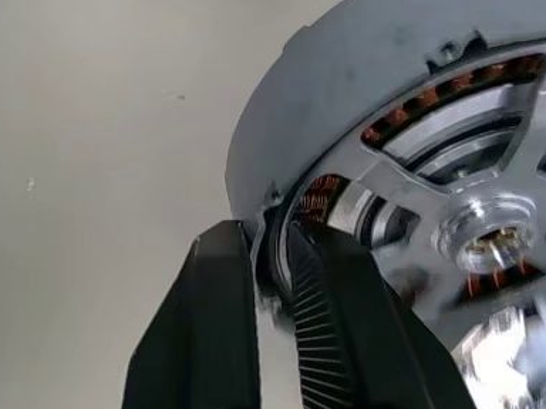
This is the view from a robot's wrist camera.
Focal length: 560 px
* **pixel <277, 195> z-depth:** 3 inches
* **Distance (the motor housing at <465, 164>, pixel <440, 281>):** 1 inch
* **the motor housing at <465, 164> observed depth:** 4 inches
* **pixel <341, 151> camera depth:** 3 inches
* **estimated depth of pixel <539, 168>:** 4 inches
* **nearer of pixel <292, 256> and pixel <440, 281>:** Pixel <292, 256>
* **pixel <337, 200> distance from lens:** 4 inches
